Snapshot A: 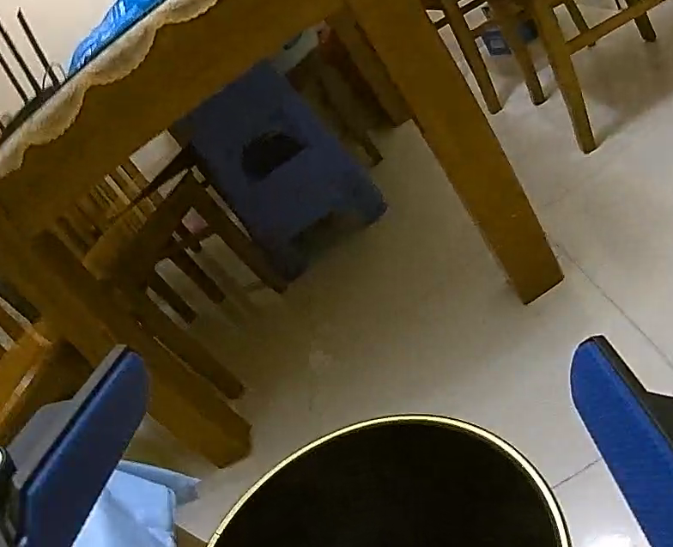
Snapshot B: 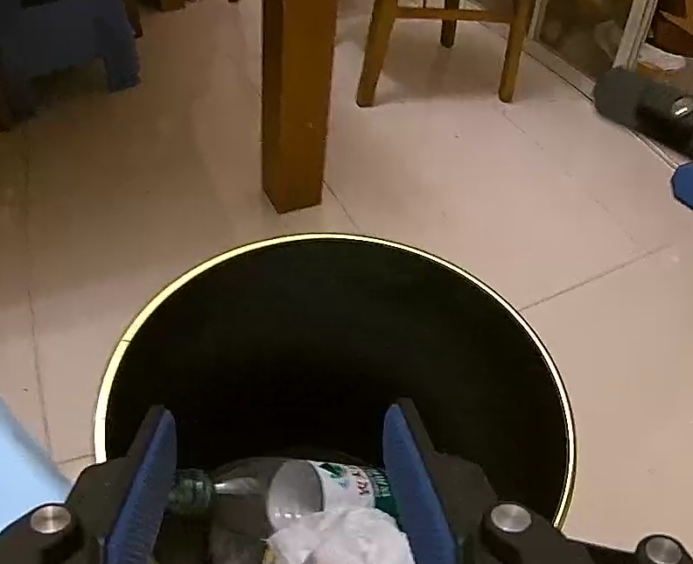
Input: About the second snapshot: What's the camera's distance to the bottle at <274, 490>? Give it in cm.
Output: 36.5 centimeters
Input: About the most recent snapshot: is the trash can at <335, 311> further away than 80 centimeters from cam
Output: No
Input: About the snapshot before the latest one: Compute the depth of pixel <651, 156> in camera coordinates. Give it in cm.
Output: 99.0 centimeters
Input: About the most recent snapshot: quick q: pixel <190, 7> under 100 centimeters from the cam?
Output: No
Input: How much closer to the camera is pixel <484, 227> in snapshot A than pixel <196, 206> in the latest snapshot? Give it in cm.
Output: 16.6 centimeters
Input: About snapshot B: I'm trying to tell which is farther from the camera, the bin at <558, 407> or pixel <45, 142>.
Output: Pixel <45, 142>
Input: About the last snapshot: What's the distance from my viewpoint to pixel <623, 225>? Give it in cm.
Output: 113.4 centimeters
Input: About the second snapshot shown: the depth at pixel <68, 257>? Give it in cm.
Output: 89.6 centimeters
